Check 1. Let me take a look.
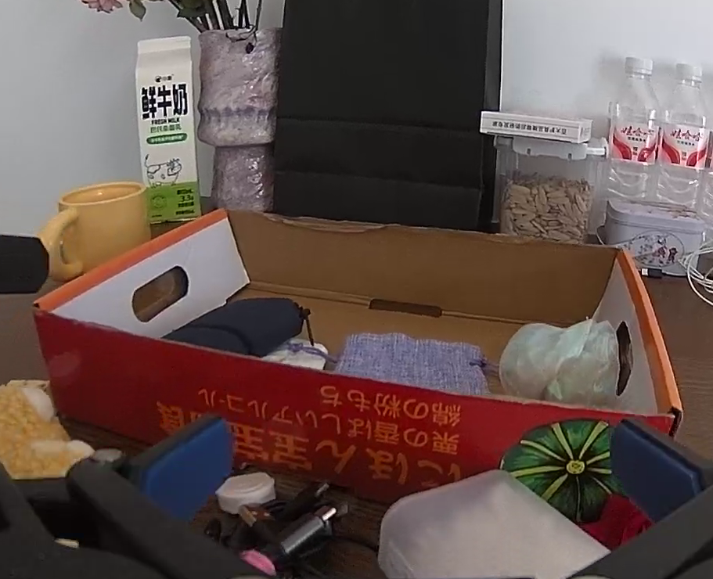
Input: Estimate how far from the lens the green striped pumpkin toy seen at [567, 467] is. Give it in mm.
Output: 220mm
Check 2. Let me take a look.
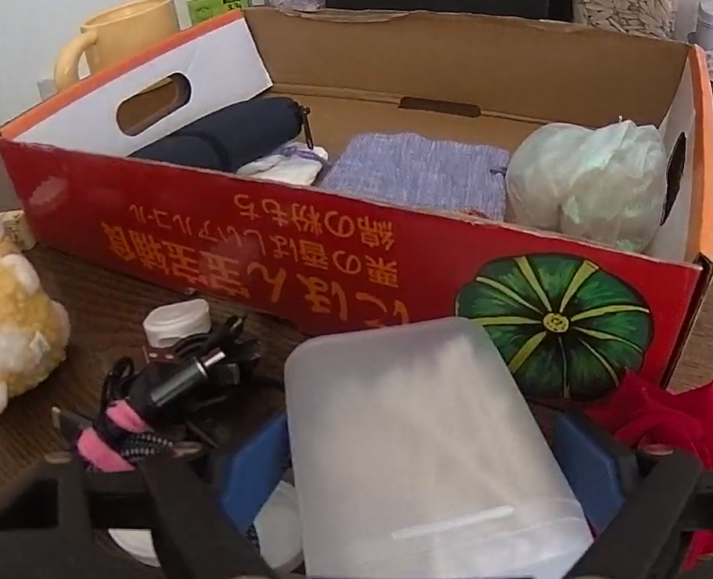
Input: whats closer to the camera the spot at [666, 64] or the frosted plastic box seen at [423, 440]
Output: the frosted plastic box seen at [423, 440]
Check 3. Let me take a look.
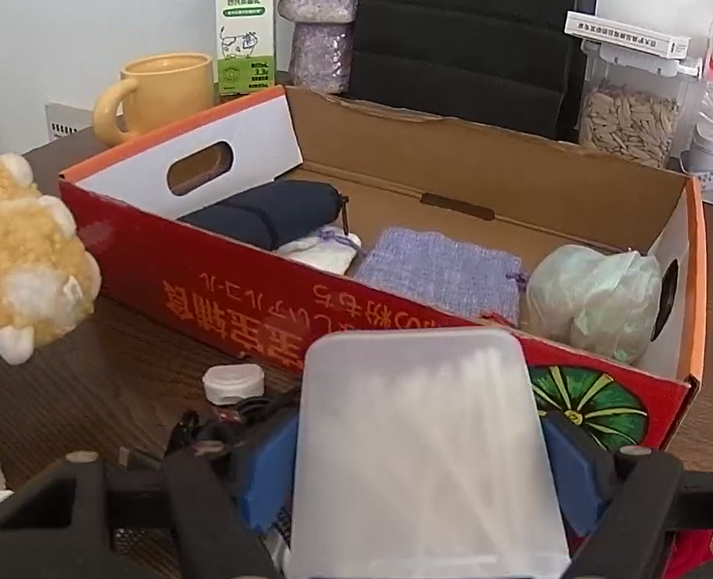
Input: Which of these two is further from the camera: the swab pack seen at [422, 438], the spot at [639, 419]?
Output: the spot at [639, 419]
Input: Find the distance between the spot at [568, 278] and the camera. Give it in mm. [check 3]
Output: 266mm
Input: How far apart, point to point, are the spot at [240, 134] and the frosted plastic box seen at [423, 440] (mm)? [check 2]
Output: 227mm
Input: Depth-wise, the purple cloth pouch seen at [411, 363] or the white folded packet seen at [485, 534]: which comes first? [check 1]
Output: the white folded packet
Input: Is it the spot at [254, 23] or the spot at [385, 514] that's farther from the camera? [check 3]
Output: the spot at [254, 23]
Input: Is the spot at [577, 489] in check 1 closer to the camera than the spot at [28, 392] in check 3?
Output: yes
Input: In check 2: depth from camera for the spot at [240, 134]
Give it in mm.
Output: 300mm
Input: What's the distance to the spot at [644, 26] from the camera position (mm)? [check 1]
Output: 583mm
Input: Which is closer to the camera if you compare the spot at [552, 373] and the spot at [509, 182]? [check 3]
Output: the spot at [552, 373]
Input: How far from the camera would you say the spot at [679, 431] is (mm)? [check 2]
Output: 132mm
